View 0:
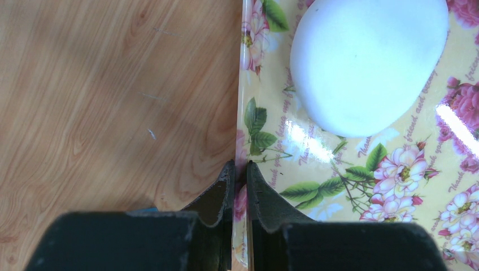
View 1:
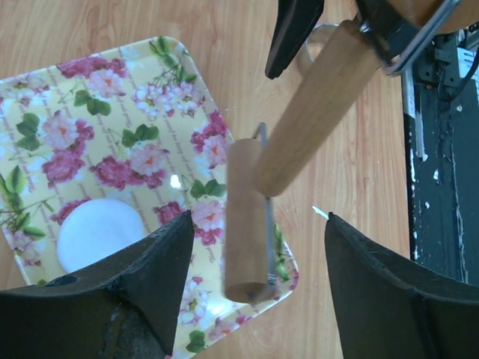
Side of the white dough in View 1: left.
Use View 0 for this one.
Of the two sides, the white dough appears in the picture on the right.
